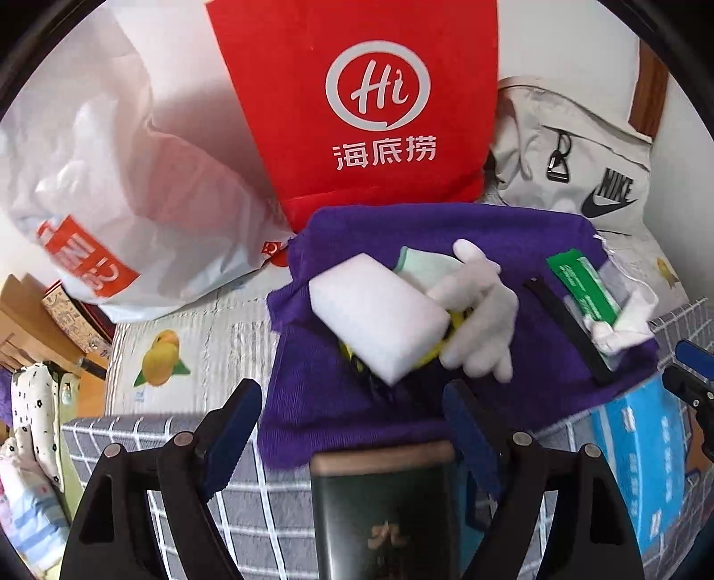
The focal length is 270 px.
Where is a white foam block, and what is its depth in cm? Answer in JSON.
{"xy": [390, 325], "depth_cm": 15.4}
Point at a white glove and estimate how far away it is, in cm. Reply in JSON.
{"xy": [477, 347], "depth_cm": 17.6}
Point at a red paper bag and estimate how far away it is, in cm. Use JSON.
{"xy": [368, 101], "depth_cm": 17.5}
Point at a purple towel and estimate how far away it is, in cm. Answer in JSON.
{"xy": [318, 408], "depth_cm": 16.6}
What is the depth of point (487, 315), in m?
0.174
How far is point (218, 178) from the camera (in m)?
0.207
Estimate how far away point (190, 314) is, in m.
0.263
